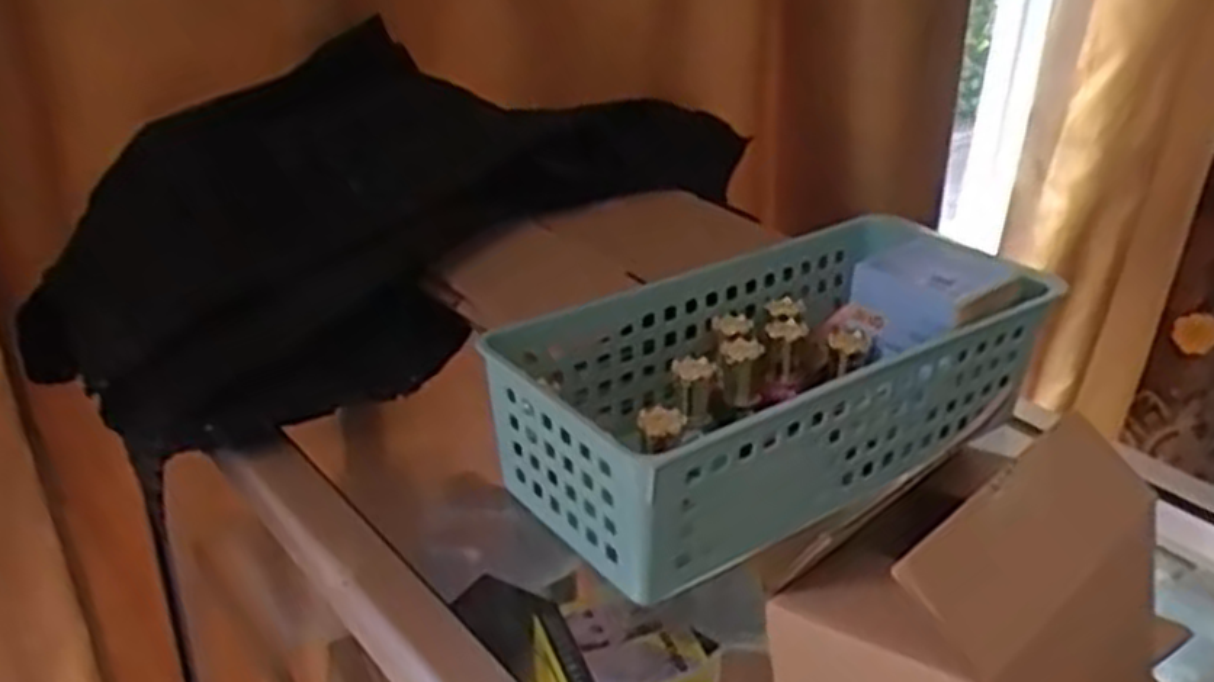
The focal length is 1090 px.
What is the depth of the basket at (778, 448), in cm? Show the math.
Endpoints: (502, 471), (1063, 294)
Physical size: about 30.0 cm
Size in pixels = sqrt((1063 - 502)^2 + (471 - 294)^2) = 588 px
Depth = focal length * physical size / size in pixels = 1090 * 30.0 / 588 = 55.6 cm
